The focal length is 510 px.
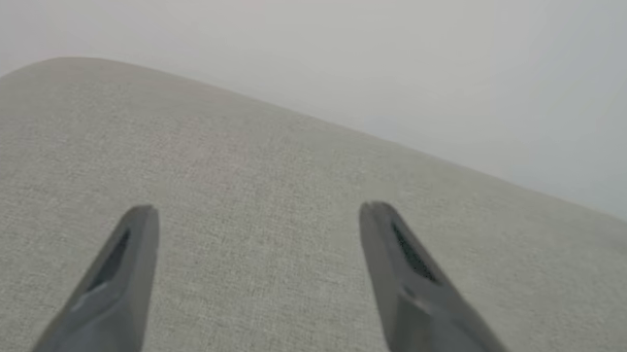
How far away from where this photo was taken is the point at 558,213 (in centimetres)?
45.1

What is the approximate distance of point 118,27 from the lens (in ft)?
1.972

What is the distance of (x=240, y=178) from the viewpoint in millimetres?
355

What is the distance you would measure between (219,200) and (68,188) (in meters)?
0.094

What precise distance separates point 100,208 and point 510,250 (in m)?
0.281

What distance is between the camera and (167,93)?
0.433m

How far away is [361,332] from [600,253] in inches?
9.56

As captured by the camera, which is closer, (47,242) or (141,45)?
(47,242)

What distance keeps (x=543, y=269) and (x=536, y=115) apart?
1.131 feet

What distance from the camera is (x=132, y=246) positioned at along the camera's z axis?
8.5 cm

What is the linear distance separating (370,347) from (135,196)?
16.4 cm

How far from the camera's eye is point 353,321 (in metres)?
0.280

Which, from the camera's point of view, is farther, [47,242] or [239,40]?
[239,40]

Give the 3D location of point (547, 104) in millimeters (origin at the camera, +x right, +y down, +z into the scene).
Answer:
(288, -90, 653)

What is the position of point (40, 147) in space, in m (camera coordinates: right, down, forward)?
(-0.184, -0.018, 0.323)

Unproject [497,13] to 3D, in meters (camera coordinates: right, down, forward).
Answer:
(0.210, -0.187, 0.592)

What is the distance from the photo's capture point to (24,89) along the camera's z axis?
380 millimetres

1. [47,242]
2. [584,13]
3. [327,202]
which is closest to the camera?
[47,242]

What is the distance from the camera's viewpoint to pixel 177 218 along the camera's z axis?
303 millimetres

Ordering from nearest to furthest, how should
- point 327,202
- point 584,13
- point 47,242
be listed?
point 47,242, point 327,202, point 584,13

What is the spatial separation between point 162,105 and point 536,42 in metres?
0.446

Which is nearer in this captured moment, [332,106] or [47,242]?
[47,242]

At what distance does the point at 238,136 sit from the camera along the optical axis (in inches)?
15.90
